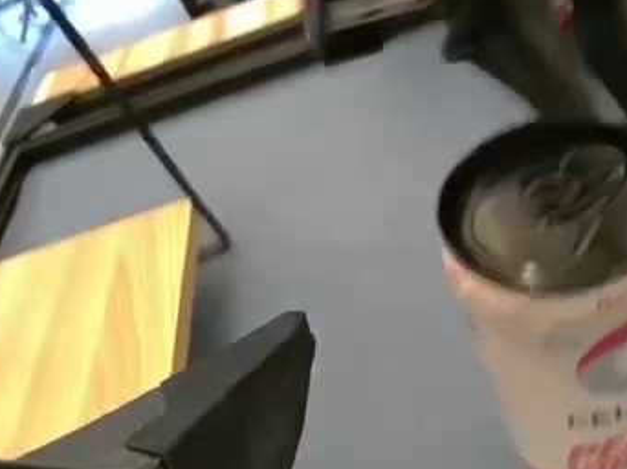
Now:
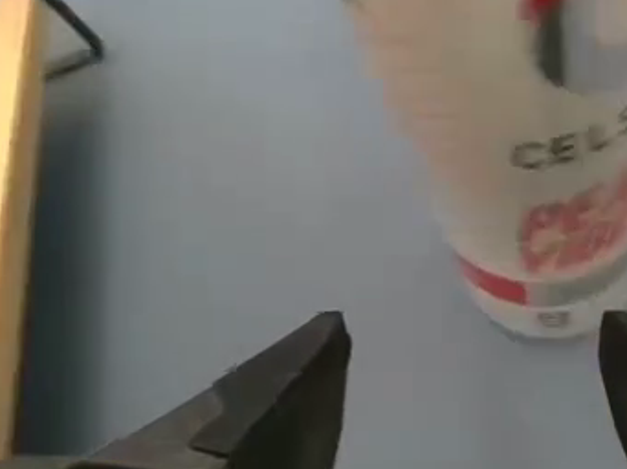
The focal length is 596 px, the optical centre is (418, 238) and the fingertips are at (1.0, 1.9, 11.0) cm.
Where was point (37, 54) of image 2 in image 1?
[193, 256]
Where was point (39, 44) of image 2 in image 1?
[194, 249]
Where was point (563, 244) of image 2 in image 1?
[598, 465]
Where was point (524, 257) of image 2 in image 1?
out of view
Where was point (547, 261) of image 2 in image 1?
out of view
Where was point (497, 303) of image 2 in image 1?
out of view
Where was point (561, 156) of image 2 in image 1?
[598, 422]
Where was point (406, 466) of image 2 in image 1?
out of view
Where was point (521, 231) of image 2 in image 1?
[570, 458]
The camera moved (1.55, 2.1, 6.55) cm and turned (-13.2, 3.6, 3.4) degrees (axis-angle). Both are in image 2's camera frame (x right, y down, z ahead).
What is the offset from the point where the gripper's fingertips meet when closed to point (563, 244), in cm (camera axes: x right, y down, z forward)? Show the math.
In image 1: (598, 465)
Lens distortion: small
Corrected for the turn = (598, 465) rotated by (13.2, -3.6, -3.4) degrees = (557, 307)
Parallax in y = 307 − 244 = 63 px
Pixels from centre = 307 − 238 = 69 px
Depth = (focal length × move down − pixels from centre × move ahead) / parallax = (596 × 2.1 − 69 × 6.55) / 63 = (1251.6 − 451.95) / 63 = 799.65 / 63 = 12.7 cm
Right of the camera = (x − centre x) × depth / focal length = (563 − 418) × 12.7 / 596 = 3.1 cm
Down from the camera = (y − centre y) × depth / focal length = (244 − 238) × 12.7 / 596 = 0.1 cm
Offset = (right, down, depth) − fingertips = (3.1, 0.1, 12.7) − (1.0, 1.9, 11.0) = (2.1, -1.8, 1.7) cm
Would closing now pinch that exact spot? no
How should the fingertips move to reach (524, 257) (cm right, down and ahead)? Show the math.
In image 1: out of view, so can't triangulate
Depth by eye ≈ 12.5 cm
Right of the camera = (x − centre x) × depth / focal length = (524 − 418) × 12.5 / 596 = 2.2 cm
Down from the camera = (y − centre y) × depth / focal length = (257 − 238) × 12.5 / 596 = 0.4 cm
Offset = (right, down, depth) − fingertips = (2.2, 0.4, 12.5) − (1.0, 1.9, 11.0) = (1.2, -1.5, 1.5) cm
Would closing now pinch that exact spot? no
